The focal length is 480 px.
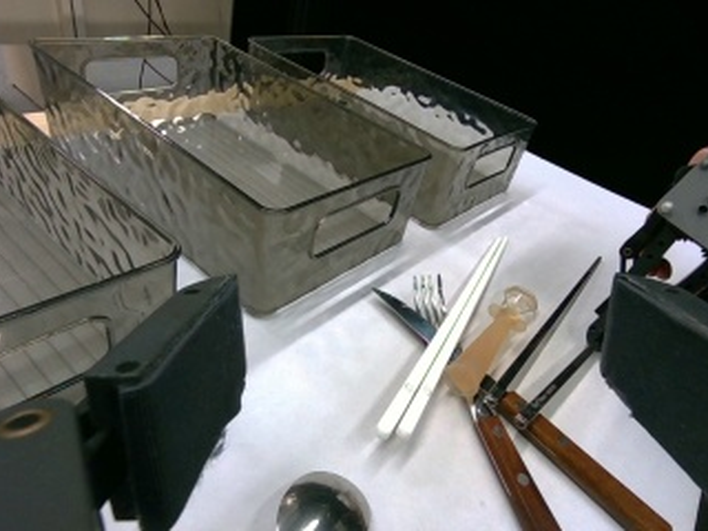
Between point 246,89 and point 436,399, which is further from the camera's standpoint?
point 246,89

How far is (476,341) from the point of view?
28.0 centimetres

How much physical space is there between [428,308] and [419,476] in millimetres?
118

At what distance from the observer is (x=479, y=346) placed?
0.278 m

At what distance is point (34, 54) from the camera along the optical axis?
0.354 m

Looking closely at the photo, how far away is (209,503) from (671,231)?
28.9 cm

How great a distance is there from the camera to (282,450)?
0.226 metres

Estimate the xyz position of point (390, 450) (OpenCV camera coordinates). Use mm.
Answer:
(18, 91, 236)

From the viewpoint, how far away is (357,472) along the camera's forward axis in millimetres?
223

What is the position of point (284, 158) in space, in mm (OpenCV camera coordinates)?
(-63, -99, 448)

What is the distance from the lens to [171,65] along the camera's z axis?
441mm

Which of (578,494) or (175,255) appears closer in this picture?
(175,255)

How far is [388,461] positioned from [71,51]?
372 millimetres

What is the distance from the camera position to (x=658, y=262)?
29.3 cm

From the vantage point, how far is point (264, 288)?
10.82 inches

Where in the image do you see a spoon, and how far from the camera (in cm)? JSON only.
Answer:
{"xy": [321, 505], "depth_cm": 20.0}

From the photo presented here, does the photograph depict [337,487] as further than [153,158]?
No

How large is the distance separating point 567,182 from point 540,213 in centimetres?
11.0
